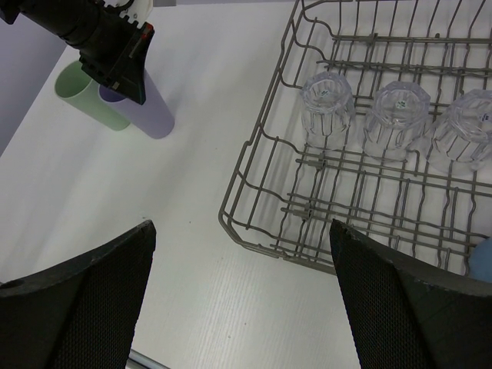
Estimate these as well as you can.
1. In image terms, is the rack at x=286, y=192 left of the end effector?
Nope.
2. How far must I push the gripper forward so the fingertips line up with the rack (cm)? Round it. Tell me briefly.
21 cm along the approach axis.
